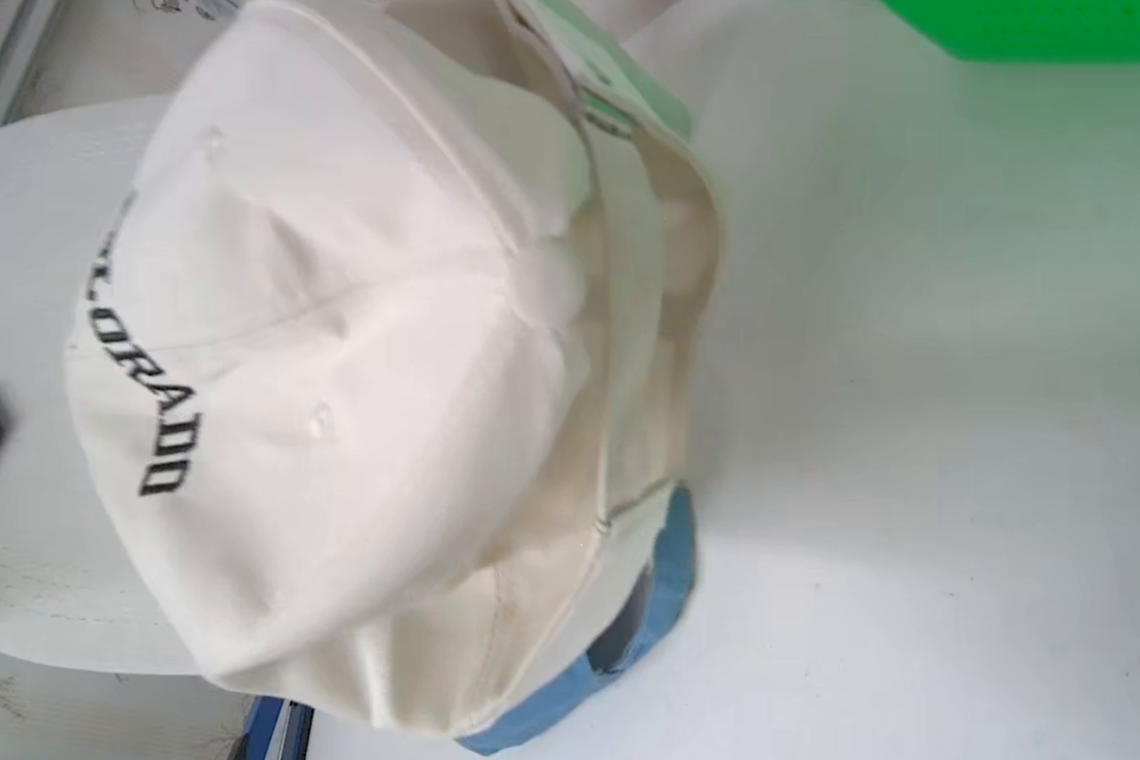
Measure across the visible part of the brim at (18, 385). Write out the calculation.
Real span ≈ 16.2 cm
Opposite edges: (6, 127), (31, 660)
Apparent span = sqrt((31 - 6)^2 + (660 - 127)^2) = 534 px
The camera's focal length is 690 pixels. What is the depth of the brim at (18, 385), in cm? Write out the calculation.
Depth = focal length * real span / apparent span = 690 * 16.2 / 534 = 20.9 cm
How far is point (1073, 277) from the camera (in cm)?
22.7
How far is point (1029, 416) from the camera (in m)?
0.22
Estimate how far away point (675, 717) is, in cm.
29.7
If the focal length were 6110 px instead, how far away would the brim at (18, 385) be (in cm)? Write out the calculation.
Depth = focal length * real span / apparent span = 6110 * 16.2 / 534 = 185.4 cm
